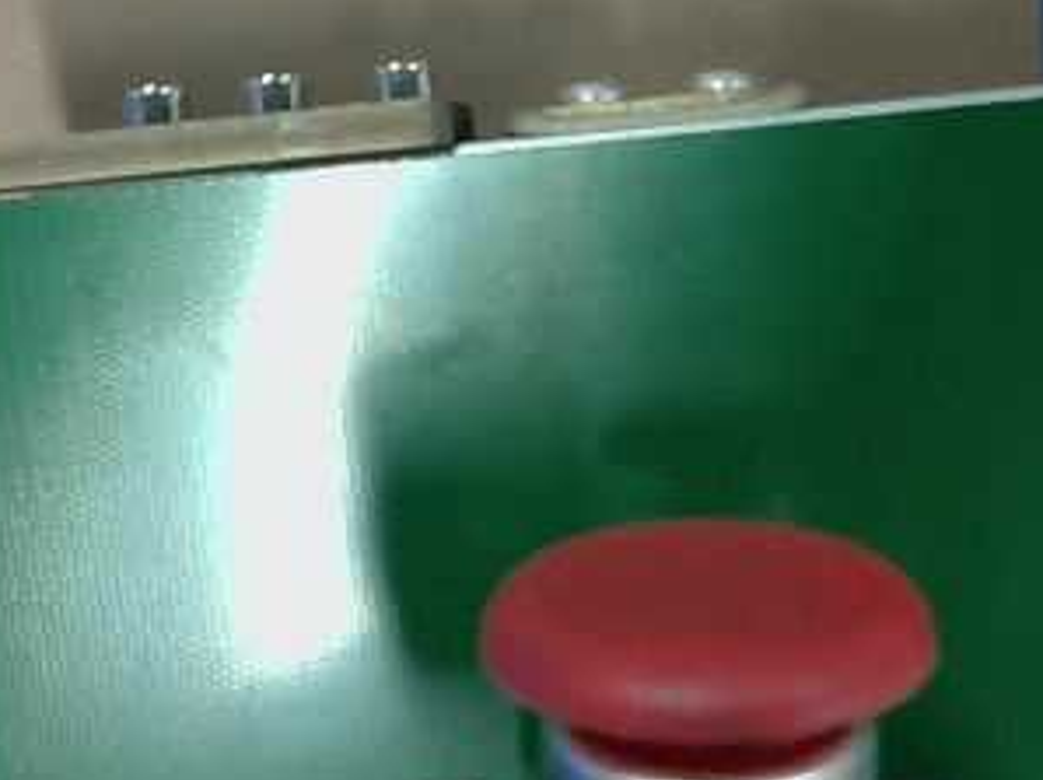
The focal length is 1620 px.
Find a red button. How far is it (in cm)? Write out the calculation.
Location: (729, 638)
Endpoints: (481, 647), (936, 647)
Size in pixels = 936 - 481 = 455 px
True size: about 4.1 cm
Distance = focal length * true size / size in pixels = 1620 * 4.1 / 455 = 14.6 cm
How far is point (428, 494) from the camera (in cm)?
18.5
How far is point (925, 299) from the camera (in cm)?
18.0
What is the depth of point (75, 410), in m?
0.185
